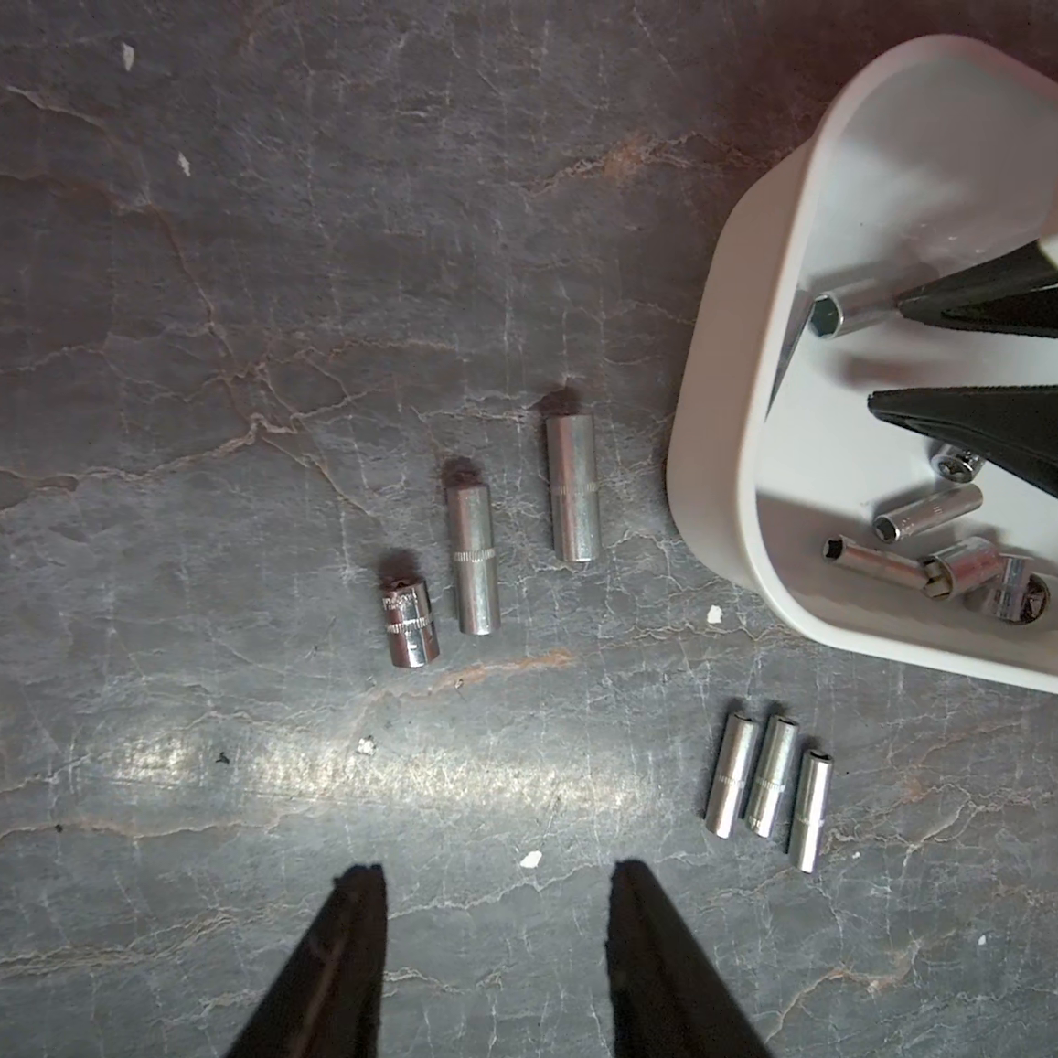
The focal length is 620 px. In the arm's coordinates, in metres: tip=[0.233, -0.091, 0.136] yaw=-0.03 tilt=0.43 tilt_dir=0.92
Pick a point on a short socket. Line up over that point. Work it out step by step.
Short socket: pixel (412, 642)
Where the gripper would land: (405, 662)
Offset right in the image ≈ 0.003 m
Offset up in the image ≈ 0.006 m
Image right, in the arm's axes = (cos(yaw), sin(yaw)) = (cos(-0.03), sin(-0.03)) = (1.000, -0.030)
Image up, in the arm's axes = (-sin(yaw), cos(yaw)) = (0.030, 1.000)
Move = offset right × image right + offset up × image up = 0.003 × (1.000, -0.030) + 0.006 × (0.030, 1.000) = (0.003, 0.006) m
New position = tip + move = (0.233, -0.091) + (0.003, 0.006) = (0.236, -0.085) m
Length of the move = √(0.003² + 0.006²) = 0.007 m
Lined up before the move (within 0.02 m)? 0.007 < 0.02, so yes
